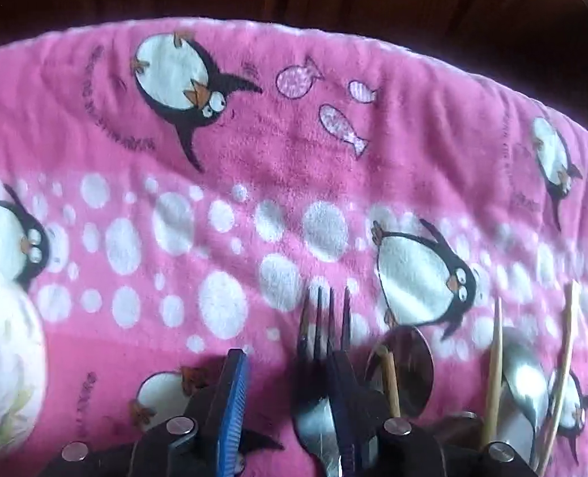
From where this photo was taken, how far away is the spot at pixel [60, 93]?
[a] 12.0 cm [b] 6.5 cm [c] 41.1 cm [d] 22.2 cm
a
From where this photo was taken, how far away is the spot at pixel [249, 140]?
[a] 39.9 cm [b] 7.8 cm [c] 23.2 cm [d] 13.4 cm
d
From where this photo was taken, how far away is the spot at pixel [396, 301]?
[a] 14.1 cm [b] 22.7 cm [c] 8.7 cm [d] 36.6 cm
a
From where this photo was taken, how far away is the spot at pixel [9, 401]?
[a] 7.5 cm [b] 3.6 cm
a
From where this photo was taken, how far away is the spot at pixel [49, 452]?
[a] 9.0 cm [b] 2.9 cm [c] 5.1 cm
a
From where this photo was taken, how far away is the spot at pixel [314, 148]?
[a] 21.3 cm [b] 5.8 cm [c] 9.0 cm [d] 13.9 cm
d
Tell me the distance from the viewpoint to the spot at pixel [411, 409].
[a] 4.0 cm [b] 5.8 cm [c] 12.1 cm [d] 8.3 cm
c
